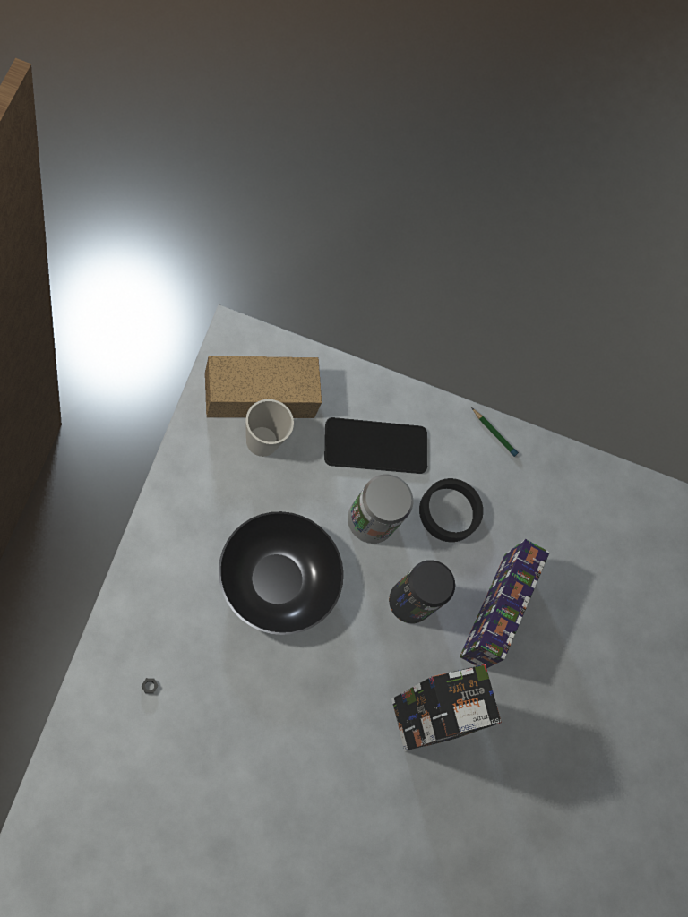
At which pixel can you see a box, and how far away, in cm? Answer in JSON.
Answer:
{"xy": [262, 382], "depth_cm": 163.1}

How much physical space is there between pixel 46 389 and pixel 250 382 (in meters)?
0.691

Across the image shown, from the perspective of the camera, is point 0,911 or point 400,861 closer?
point 0,911

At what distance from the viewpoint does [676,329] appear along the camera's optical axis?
9.499 feet

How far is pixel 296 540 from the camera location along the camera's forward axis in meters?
1.613

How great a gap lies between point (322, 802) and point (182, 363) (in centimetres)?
131.9

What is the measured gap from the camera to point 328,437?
1.684 meters

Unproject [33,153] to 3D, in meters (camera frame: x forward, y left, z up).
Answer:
(1.501, 0.419, 0.412)

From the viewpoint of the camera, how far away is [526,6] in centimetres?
316.4

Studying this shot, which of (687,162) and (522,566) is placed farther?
(687,162)

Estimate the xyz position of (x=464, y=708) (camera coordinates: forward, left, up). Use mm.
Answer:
(1380, -150, -311)

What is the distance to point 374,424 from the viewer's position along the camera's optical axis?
1707mm

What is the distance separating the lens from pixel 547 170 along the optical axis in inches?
117.47

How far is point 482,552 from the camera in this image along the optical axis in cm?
168.1

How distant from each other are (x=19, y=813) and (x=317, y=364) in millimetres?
742

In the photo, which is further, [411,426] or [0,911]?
[411,426]

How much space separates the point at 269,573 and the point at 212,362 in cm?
31.9

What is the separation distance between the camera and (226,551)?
1.560 metres
